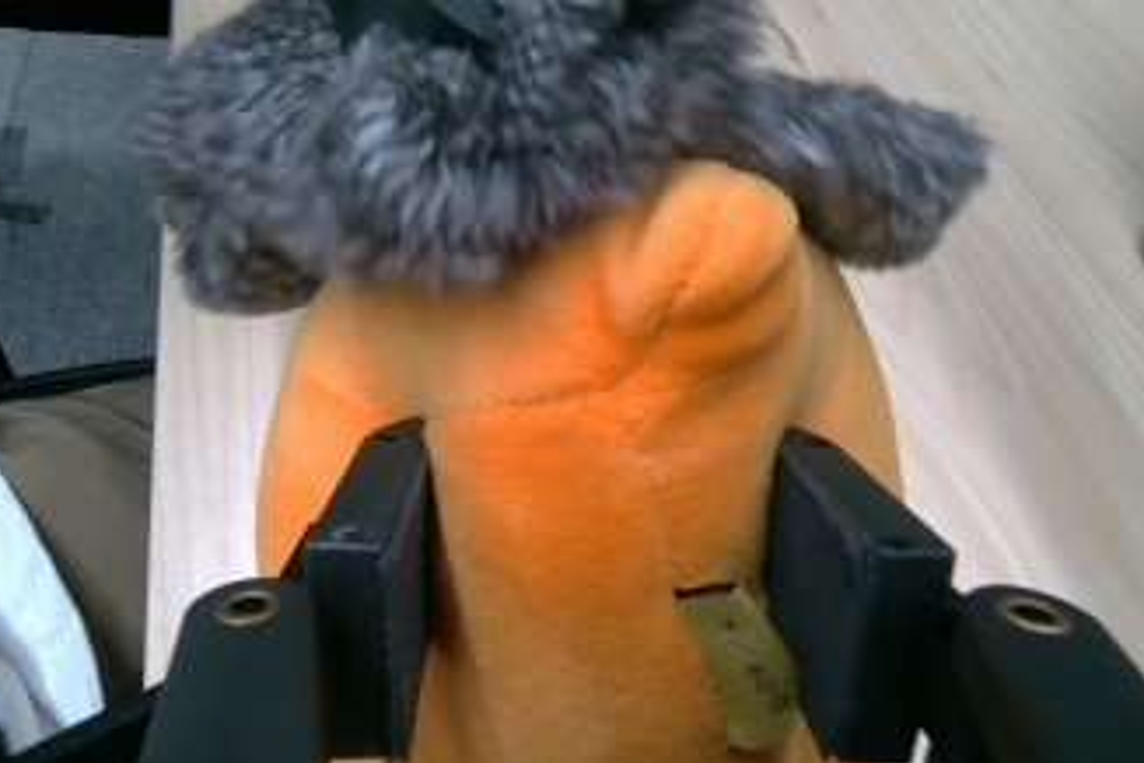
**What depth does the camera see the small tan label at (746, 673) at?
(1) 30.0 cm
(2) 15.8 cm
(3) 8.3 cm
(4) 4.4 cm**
3

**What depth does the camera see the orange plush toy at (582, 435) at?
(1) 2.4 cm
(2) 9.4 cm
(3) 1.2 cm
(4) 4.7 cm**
2

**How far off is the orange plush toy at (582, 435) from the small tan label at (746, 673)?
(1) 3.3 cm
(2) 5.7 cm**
1

